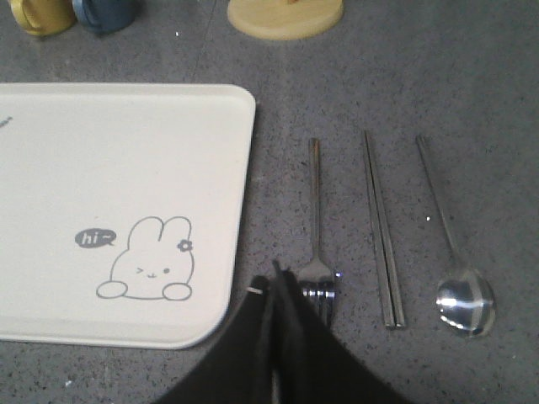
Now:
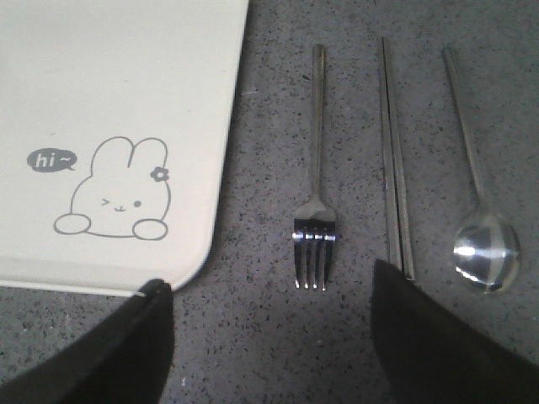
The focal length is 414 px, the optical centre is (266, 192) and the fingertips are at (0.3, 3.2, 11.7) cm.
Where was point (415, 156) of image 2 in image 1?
[399, 223]
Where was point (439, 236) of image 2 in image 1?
[424, 289]
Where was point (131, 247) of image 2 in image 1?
[161, 307]
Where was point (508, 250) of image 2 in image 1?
[484, 300]
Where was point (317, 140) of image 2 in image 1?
[315, 213]
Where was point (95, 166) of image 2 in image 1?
[131, 241]
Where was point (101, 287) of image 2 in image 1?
[136, 342]
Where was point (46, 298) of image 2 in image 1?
[89, 353]
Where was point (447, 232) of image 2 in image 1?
[431, 285]
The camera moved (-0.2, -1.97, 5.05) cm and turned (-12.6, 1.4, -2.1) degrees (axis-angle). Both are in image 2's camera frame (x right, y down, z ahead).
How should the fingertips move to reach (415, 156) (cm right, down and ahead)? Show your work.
In image 1: (399, 223)
Lens distortion: small
Corrected for the turn = (399, 223) rotated by (12.6, -1.4, 2.1) degrees = (389, 136)
Disparity in x = 389 − 415 = -26 px
Pixels from centre = 389 − 266 = 123 px
Depth = (focal length × move right − pixels from centre × move ahead) ÷ disparity = (414 × (-0.2) − 123 × 5.05) ÷ (-26) = (-82.8 − 621.15) ÷ (-26) = -703.95 ÷ (-26) = 27.1 cm
Right of the camera = (x − centre x) × depth ÷ focal length = (415 − 266) × 27.1 ÷ 414 = 9.8 cm
Down from the camera = (y − centre y) × depth ÷ focal length = (156 − 192) × 27.1 ÷ 414 = -2.4 cm
Offset = (right, down, depth) − fingertips = (9.8, -2.4, 27.1) − (0.3, 3.2, 11.7) = (9.5, -5.6, 15.4) cm
Between the fingers? no
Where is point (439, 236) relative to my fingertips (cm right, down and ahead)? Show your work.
In image 1: (424, 289)
Lens distortion: small
Corrected for the turn = (424, 289) rotated by (12.6, -1.4, 2.1) degrees = (406, 201)
Disparity in y = 201 − 236 = -35 px
Pixels from centre = 201 − 192 = 9 px
Depth = (focal length × move down − pixels from centre × move ahead) ÷ disparity = (414 × (-1.97) − 9 × 5.05) ÷ (-35) = (-815.58 − 45.45) ÷ (-35) = -861.03 ÷ (-35) = 24.6 cm
Right of the camera = (x − centre x) × depth ÷ focal length = (439 − 266) × 24.6 ÷ 414 = 10.3 cm
Down from the camera = (y − centre y) × depth ÷ focal length = (236 − 192) × 24.6 ÷ 414 = 2.6 cm
Offset = (right, down, depth) − fingertips = (10.3, 2.6, 24.6) − (0.3, 3.2, 11.7) = (10.0, -0.6, 12.9) cm
Between the fingers? no
